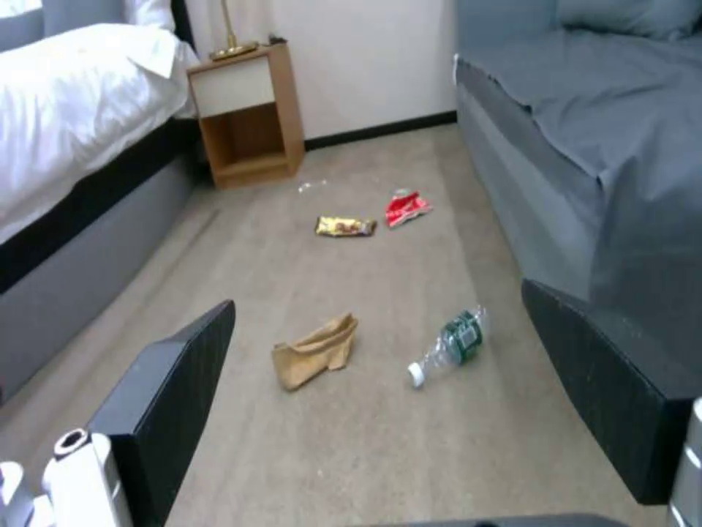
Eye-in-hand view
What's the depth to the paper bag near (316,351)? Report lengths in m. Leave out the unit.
0.747
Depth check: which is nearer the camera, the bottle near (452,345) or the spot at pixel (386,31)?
bottle near (452,345)
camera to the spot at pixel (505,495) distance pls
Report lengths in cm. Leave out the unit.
50.5
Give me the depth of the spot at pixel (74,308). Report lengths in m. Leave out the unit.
1.034
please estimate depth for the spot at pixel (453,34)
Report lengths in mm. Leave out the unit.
1712
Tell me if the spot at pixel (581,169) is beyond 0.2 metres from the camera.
yes
